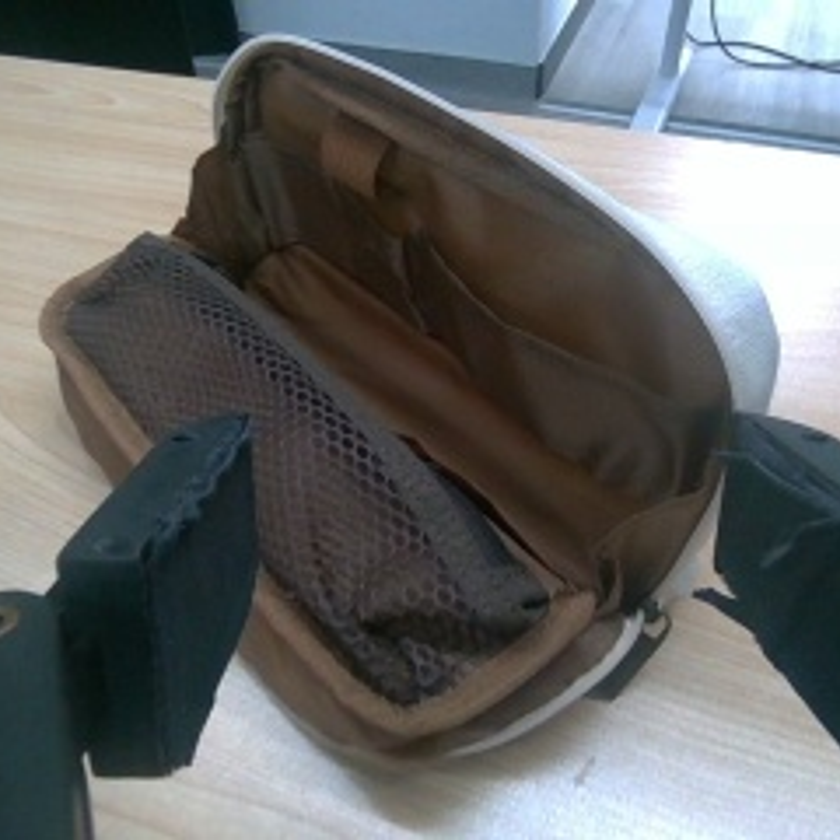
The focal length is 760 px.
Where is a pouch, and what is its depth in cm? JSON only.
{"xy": [488, 351], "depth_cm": 24.0}
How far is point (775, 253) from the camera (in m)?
0.331
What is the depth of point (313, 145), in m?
0.251
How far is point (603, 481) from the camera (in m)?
0.233
